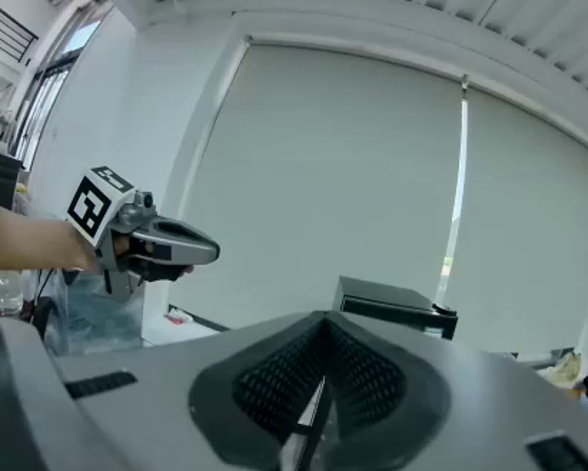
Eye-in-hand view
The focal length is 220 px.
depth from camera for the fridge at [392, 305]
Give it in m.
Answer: Roughly 0.629 m.
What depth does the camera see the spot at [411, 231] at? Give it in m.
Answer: Roughly 1.176 m.
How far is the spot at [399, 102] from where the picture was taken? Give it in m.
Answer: Roughly 1.151 m.
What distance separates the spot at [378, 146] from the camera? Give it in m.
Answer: Roughly 1.189 m.
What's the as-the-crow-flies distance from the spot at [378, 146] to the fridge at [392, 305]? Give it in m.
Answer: Roughly 0.978 m.
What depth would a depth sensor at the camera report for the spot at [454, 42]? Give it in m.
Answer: Roughly 0.866 m.
